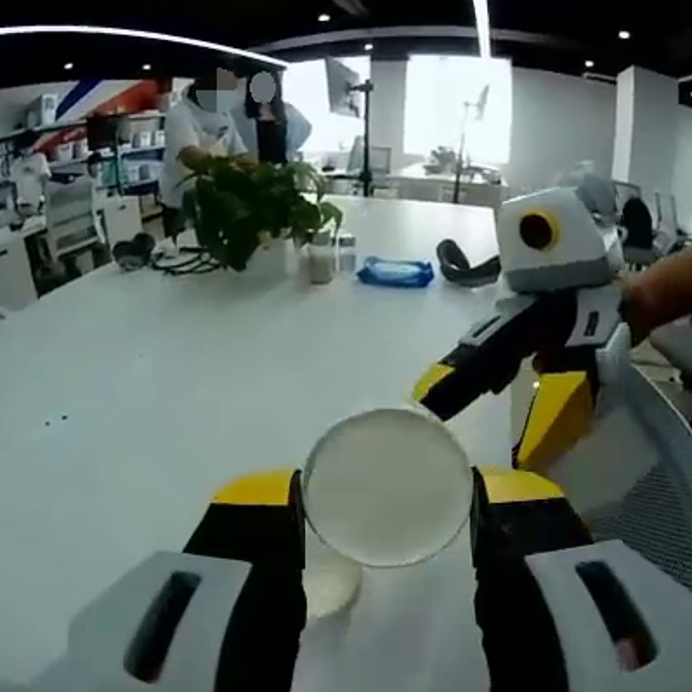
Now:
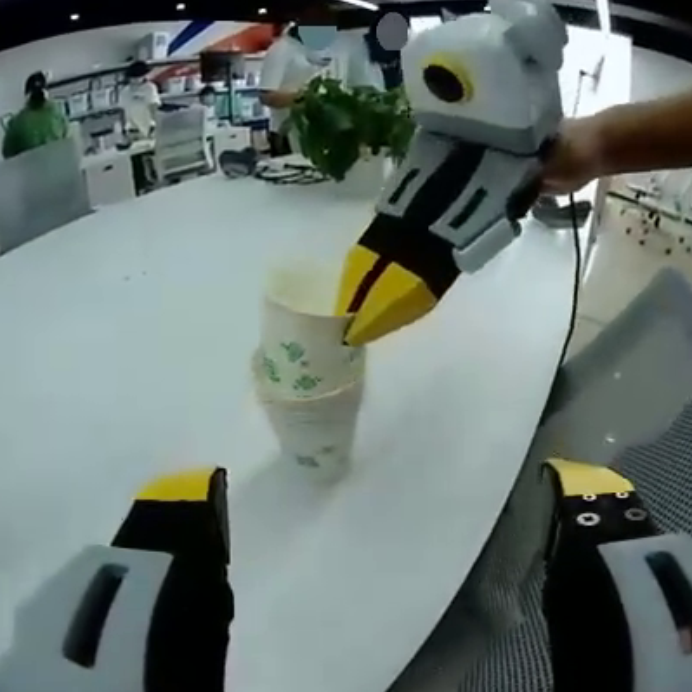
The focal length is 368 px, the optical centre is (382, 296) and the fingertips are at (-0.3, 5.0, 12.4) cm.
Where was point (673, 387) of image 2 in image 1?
[634, 465]
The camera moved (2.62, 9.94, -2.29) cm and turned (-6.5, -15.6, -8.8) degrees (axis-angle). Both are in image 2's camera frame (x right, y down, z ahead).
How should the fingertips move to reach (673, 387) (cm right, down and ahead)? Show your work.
In image 1: (634, 465)
Lens distortion: too large to triangulate
Estimated depth ≈ 22.6 cm
Right of the camera ≈ 24.1 cm
Down from the camera ≈ 7.5 cm
Offset = (right, down, depth) − fingertips = (24.1, 7.5, 22.6) − (-0.3, 5.0, 12.4) = (24.4, 2.5, 10.2) cm
Between the fingers? no
